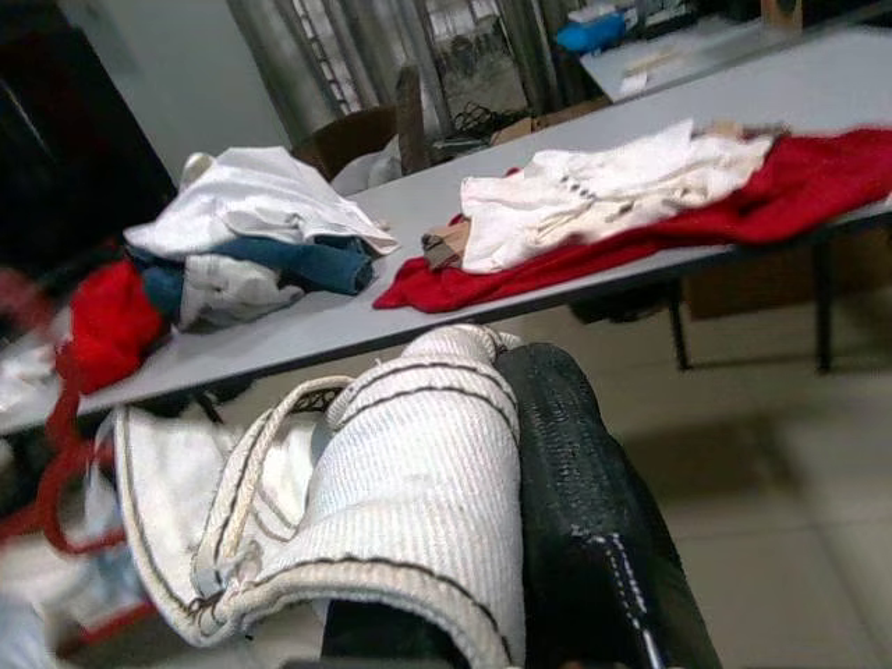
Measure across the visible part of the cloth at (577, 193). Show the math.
Physical size ≈ 34.5 cm
Opposite edges: (472, 226), (761, 136)
Size in the image = √((761 − 472)² + (226 − 136)²) = 303 px
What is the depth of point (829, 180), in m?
0.525
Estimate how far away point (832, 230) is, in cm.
49.8
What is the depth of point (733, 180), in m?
0.586
